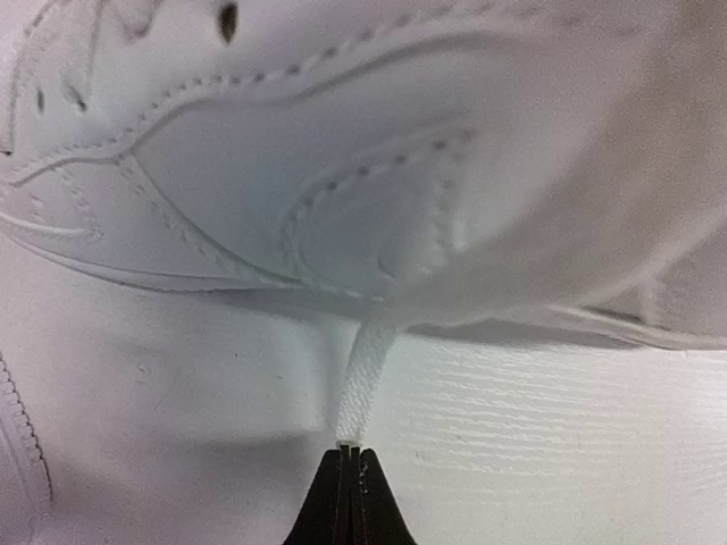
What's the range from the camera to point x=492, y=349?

10.8 cm

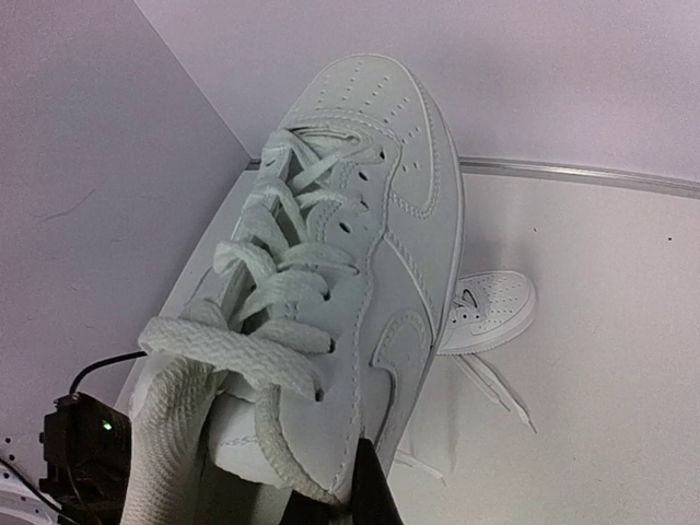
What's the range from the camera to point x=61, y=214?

53.2 cm

